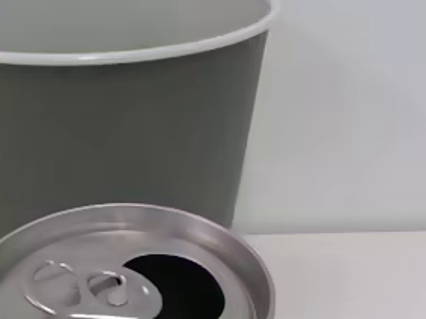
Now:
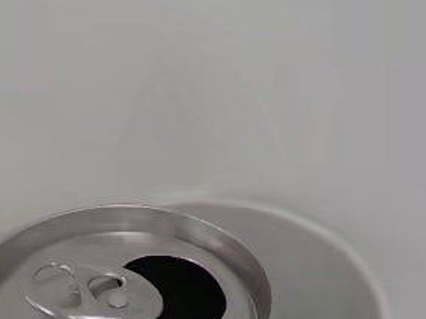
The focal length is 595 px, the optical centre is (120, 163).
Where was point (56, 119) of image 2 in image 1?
out of view
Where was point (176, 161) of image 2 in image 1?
out of view
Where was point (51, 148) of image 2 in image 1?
out of view
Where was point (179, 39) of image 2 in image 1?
out of view
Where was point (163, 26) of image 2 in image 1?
out of view
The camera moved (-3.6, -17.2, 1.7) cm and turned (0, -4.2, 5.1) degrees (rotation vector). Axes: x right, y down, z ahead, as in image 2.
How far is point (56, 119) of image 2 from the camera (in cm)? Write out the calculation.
Same point in image 1: out of view, so can't triangulate
Depth by eye: about 37.5 cm
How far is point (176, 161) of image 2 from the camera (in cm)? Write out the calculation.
Same point in image 1: out of view, so can't triangulate
Depth by eye: about 38.7 cm
